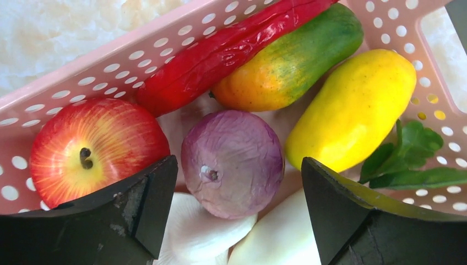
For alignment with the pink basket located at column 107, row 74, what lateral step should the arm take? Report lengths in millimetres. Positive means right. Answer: -71
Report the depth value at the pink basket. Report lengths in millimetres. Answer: 130
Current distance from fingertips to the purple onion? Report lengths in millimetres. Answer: 8
